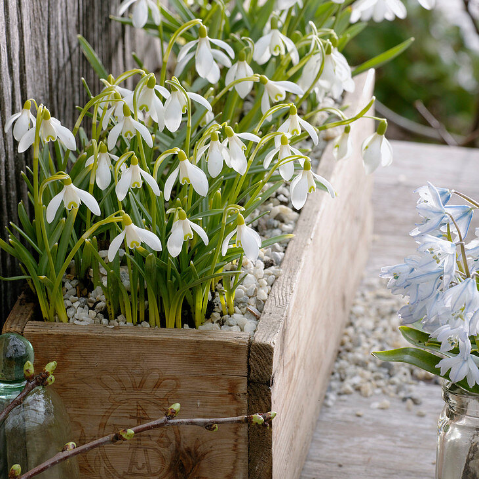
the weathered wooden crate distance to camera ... 84.0 centimeters
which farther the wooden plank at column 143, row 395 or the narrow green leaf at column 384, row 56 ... the narrow green leaf
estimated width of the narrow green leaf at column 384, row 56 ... 0.8 centimeters
